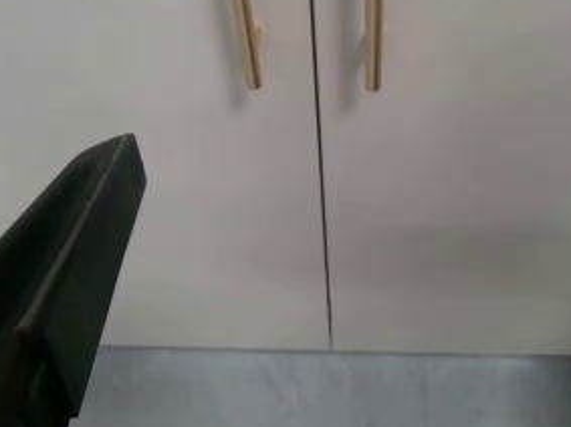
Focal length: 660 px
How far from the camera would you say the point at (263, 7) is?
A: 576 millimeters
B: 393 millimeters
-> B
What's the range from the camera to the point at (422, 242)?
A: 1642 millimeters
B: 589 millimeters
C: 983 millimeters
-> B
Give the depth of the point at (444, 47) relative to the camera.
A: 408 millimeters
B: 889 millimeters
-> A
